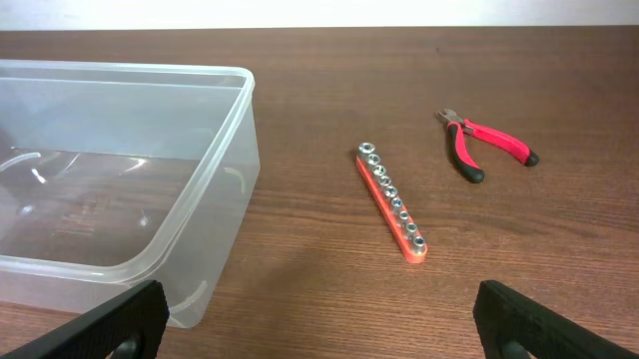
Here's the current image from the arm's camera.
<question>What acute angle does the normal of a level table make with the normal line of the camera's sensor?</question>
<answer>44°</answer>
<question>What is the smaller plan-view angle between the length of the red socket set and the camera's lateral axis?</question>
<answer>76°</answer>
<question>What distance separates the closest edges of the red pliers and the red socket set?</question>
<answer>7.2 cm</answer>
